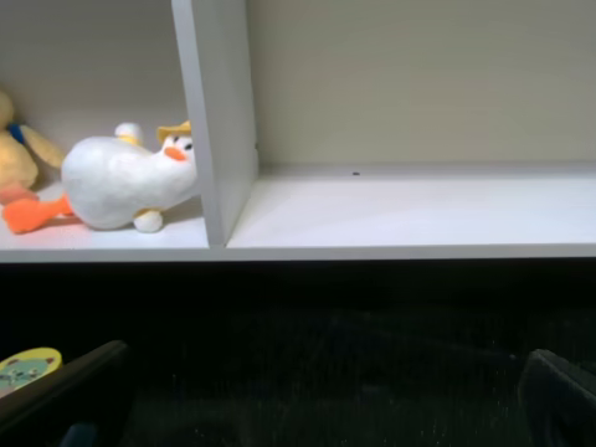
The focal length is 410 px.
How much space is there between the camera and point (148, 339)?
359mm

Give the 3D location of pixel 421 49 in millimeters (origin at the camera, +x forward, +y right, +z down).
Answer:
(413, 128, -181)

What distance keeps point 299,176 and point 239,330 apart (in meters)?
0.18

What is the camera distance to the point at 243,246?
33.2cm

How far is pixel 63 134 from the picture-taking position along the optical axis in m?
0.45

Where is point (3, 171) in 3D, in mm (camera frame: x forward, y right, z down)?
(412, -283, -49)

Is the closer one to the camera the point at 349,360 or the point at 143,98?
the point at 349,360

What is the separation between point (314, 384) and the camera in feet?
0.98

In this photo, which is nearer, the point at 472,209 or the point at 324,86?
the point at 472,209

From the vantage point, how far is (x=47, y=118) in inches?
17.57

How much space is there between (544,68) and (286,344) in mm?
386

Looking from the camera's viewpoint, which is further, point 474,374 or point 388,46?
point 388,46

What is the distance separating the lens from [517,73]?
0.42 meters

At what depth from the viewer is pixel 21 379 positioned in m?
0.32

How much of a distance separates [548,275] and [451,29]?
0.866 ft

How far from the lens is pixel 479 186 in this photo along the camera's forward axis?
1.349ft

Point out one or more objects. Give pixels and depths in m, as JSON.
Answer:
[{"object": "rattle drum", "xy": [14, 374], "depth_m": 0.322}, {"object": "divider wall", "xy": [216, 124], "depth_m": 0.322}]

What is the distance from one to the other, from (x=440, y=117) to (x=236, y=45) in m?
0.23
